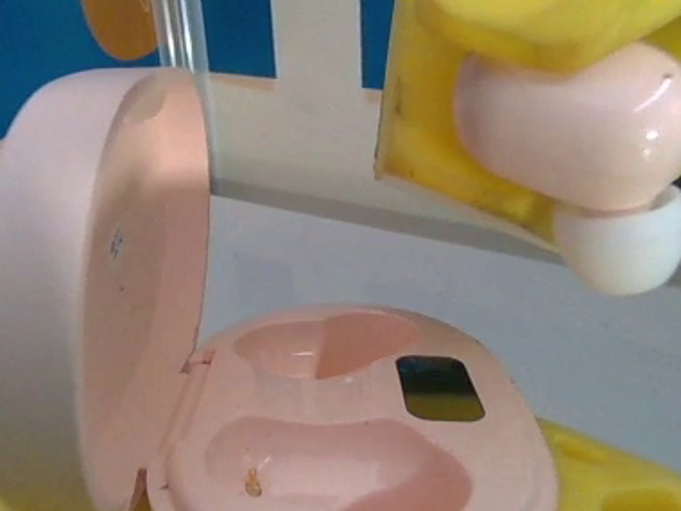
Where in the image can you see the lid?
(81, 293)

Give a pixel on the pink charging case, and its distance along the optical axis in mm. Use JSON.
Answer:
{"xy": [361, 472], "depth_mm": 72}

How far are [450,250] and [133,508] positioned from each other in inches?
25.26

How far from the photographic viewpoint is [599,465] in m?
0.08

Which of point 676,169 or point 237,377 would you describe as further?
point 237,377

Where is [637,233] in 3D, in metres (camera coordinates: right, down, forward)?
(0.025, -0.002, 0.060)

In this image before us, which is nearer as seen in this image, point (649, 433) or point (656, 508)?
point (656, 508)

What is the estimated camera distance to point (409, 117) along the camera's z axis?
0.221ft

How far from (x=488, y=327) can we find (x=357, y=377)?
1.692 ft

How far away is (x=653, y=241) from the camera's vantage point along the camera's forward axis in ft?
0.20

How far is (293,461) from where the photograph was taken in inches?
2.85

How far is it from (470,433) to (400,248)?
634 millimetres

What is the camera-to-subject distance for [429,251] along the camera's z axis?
69.5 centimetres

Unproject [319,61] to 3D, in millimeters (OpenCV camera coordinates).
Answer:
(-23, -216, 775)

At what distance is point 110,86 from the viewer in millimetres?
63

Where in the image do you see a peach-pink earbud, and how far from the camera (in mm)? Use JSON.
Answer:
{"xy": [576, 131], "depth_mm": 56}

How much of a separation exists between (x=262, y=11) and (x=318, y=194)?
224 millimetres

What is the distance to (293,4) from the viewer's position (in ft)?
2.48

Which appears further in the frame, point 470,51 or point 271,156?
point 271,156

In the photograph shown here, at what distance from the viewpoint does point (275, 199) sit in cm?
87.8
